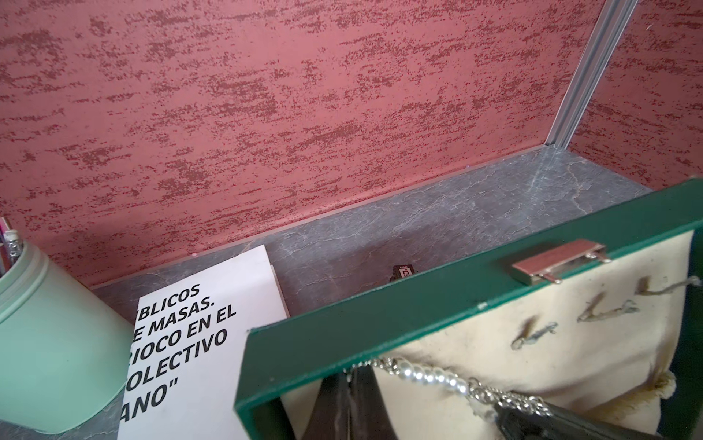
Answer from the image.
> The metal clasp at x=554, y=263 is how far from the camera?
approximately 8.8 cm
> From where the camera stands, is point x=233, y=253 or point x=184, y=384 closer?
point x=184, y=384
> What's the range from the camera to point x=221, y=75?
approximately 30.3 cm
> Compare the depth of point x=146, y=268 and point x=570, y=147; which is closer to the camera?
point x=146, y=268
> Taking depth into account, what's the distance between point x=233, y=253 and the metal clasp at x=554, y=263?
approximately 40.5 cm
